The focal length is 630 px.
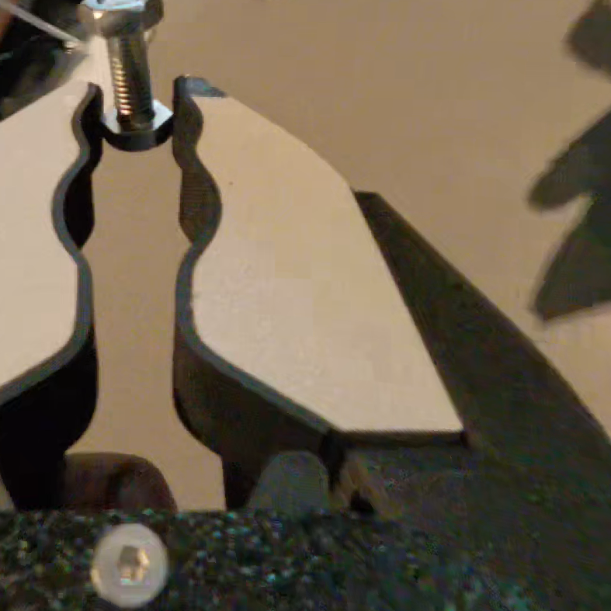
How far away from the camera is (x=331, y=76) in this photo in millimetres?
323

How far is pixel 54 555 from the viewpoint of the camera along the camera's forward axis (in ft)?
0.18

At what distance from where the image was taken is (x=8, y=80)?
1.60m

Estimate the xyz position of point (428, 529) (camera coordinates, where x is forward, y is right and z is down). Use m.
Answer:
(0.068, 0.009, 0.019)

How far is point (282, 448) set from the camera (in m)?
0.07

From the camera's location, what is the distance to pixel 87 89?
10.9cm

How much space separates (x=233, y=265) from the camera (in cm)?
8.6

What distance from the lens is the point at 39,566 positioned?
53 mm

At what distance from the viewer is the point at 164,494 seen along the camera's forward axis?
128 millimetres

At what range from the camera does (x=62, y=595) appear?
0.171 feet
